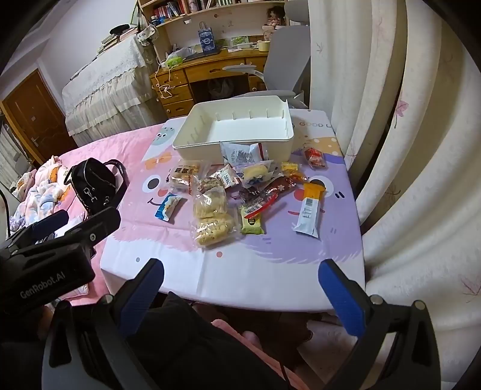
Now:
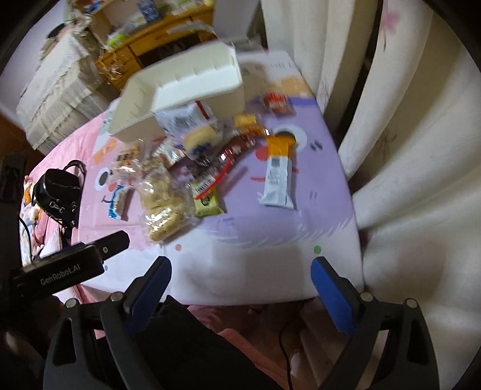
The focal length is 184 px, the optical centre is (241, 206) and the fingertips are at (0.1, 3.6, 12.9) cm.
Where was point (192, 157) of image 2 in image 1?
[246, 186]
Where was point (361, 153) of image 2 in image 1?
[373, 202]
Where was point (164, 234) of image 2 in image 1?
[211, 240]
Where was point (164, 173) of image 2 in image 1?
[221, 192]
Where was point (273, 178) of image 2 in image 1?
[306, 213]
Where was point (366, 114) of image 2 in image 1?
[379, 172]
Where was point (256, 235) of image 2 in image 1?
[286, 254]
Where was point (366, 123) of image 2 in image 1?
[378, 178]
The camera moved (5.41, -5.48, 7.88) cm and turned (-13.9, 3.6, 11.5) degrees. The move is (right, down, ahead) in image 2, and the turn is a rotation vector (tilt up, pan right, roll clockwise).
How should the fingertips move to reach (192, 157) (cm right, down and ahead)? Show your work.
Same point in image 1: (246, 186)
Lens distortion: too large to triangulate
Depth ≈ 30.9 cm
Right of the camera ≈ -8.6 cm
Down from the camera ≈ -8.7 cm
Offset = (right, down, depth) - fingertips = (-8.6, -8.7, 30.9) - (0.1, 3.6, 12.9) = (-8.7, -12.3, 18.0) cm
Between the fingers? no
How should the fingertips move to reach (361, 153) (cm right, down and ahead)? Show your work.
Same point in image 1: (373, 202)
Lens distortion: too large to triangulate
Depth ≈ 22.8 cm
Right of the camera ≈ 18.3 cm
Down from the camera ≈ -8.1 cm
Offset = (right, down, depth) - fingertips = (18.3, -8.1, 22.8) - (0.1, 3.6, 12.9) = (18.2, -11.7, 9.9) cm
Between the fingers? no
